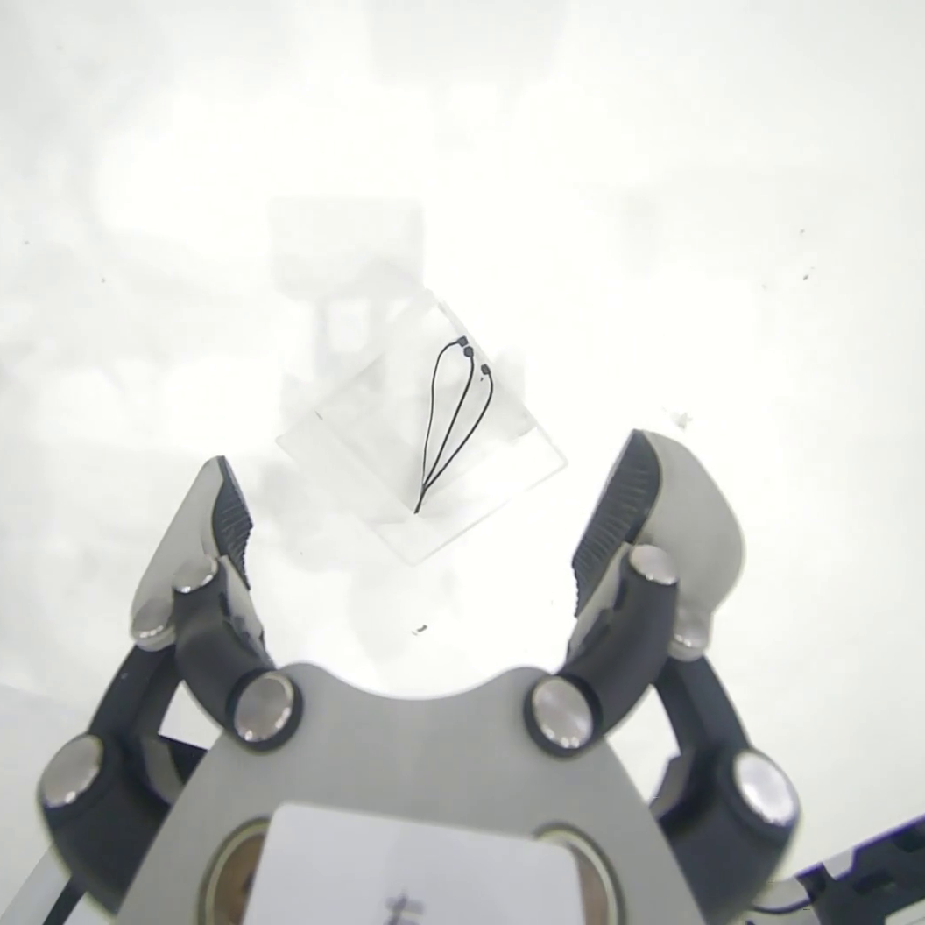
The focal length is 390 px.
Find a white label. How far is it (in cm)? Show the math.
Position in the image: (330, 865)
Edges: (259, 864), (575, 864)
Span in the image = 575 − 259 = 316 px
True span ≈ 3.6 cm
Distance from the camera = focal length × true span ÷ span in the image = 390 × 3.6 ÷ 316 = 4.4 cm
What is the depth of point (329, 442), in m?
0.21
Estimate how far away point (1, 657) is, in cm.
26.8
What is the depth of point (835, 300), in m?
0.18
